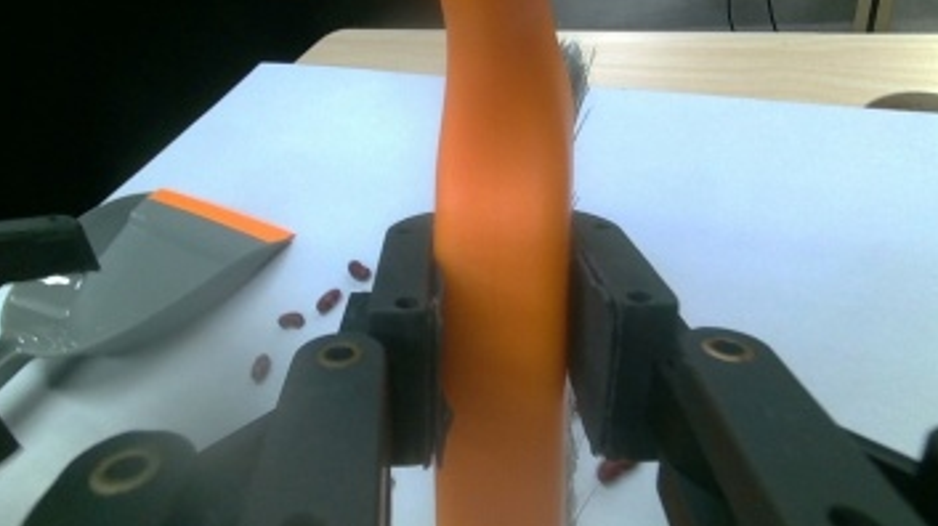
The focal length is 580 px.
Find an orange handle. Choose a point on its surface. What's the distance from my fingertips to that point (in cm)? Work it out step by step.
Where the fingertips would meet: at (491, 258), depth ≈ 11.2 cm
Orange handle: at (503, 200), depth ≈ 8.5 cm
Forward = object depth - fingertip depth = 8.5 - 11.2 = -2.7 cm
Right of the fingertips ≈ 0.0 cm
Down from the fingertips ≈ -1.0 cm
Distance = √(forward² + right² + down²) = √((-2.7)² + 0.0² + (-1.0)²) = 2.9 cm
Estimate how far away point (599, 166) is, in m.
0.333
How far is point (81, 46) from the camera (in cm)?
106.8
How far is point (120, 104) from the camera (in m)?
1.132
